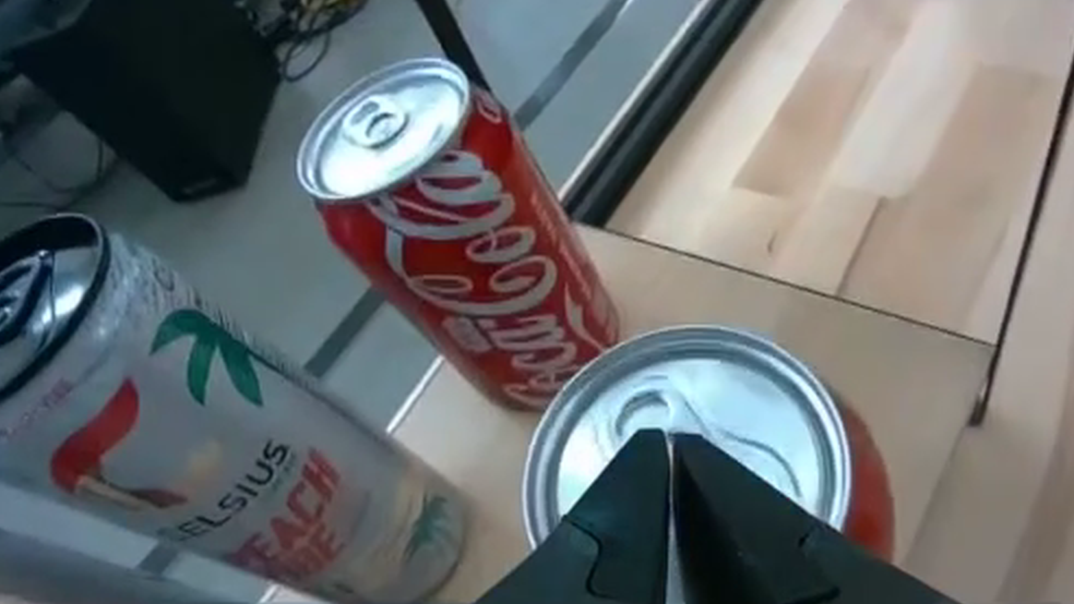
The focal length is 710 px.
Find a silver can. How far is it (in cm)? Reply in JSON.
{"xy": [90, 389], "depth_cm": 13.6}
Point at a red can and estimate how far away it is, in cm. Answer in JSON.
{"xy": [439, 210], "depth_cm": 18.5}
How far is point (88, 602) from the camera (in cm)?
16.0
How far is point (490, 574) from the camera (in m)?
0.25
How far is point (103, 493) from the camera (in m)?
0.15
